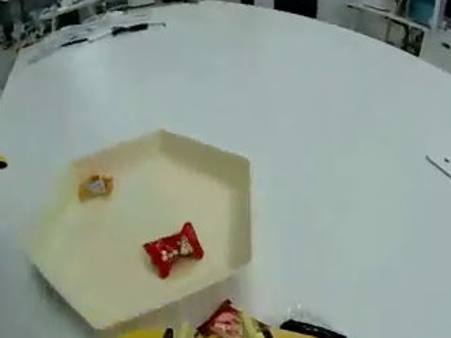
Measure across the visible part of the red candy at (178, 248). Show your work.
True size ≈ 4.0 cm
Endpoints: (151, 262), (196, 240)
Apparent size = √((196 - 151)² + (262 - 240)²) = 50 px
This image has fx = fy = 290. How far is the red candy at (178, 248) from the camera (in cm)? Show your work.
Distance = focal length · true size / apparent size = 290 · 4.0 / 50 = 23.2 cm
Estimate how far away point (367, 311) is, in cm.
19.6
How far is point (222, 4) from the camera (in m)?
1.289
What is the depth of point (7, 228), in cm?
26.9
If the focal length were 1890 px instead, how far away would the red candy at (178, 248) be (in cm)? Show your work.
Distance = focal length · true size / apparent size = 1890 · 4.0 / 50 = 151.2 cm
